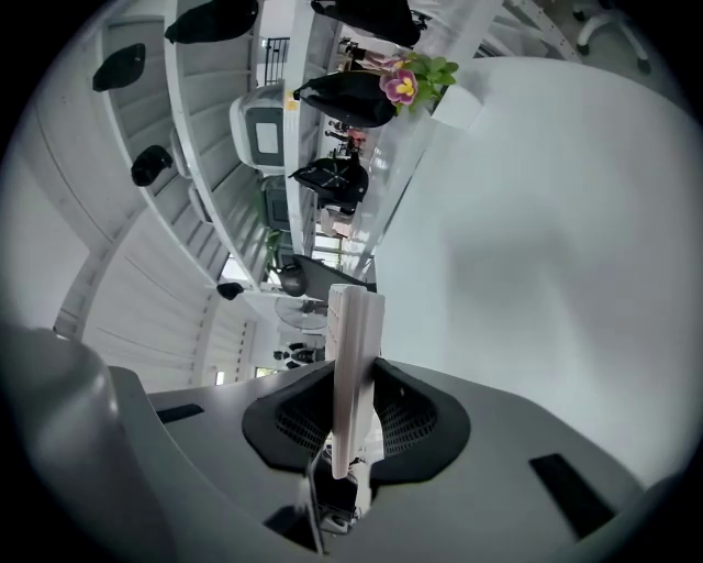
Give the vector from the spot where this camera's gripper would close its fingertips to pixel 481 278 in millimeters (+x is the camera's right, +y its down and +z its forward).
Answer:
(160, -56, 71)

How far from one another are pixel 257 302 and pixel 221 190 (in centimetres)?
415.5

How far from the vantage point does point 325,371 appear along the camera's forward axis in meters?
0.090

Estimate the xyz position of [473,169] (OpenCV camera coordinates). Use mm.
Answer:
(169, -162, 185)

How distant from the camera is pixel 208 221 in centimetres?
77.2

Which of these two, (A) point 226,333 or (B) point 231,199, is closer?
(B) point 231,199

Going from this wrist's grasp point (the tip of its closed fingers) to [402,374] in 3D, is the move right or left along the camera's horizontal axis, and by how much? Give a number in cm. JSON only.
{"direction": "right", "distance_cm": 3.2}

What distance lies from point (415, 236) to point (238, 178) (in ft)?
3.494

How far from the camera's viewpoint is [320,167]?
1.515 feet

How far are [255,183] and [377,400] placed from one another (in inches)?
55.95

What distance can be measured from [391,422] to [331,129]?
17.938 feet

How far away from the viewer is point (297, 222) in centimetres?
70.2

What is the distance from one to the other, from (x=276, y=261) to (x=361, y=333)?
116.4cm

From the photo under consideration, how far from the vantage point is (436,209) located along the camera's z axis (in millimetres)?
279

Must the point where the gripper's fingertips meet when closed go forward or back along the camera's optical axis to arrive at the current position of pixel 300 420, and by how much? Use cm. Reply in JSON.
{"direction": "back", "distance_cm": 4.1}

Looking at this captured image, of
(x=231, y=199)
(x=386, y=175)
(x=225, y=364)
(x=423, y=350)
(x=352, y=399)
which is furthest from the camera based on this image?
(x=225, y=364)

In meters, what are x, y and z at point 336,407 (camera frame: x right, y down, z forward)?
(-0.013, 0.077, 0.087)

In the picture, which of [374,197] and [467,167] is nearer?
[467,167]

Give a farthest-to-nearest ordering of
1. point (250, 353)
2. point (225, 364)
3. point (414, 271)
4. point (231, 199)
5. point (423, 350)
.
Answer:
1. point (250, 353)
2. point (225, 364)
3. point (231, 199)
4. point (414, 271)
5. point (423, 350)

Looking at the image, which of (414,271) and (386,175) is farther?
(386,175)

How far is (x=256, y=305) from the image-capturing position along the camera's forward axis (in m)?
4.066

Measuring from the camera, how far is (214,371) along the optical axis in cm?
232.9

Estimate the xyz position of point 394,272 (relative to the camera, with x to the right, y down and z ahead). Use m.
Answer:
(0.103, -0.024, 0.448)

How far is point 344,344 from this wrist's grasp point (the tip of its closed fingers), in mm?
23

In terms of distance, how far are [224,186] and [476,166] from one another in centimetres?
102.7

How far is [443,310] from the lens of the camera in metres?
0.244

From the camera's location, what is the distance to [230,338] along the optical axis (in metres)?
3.012
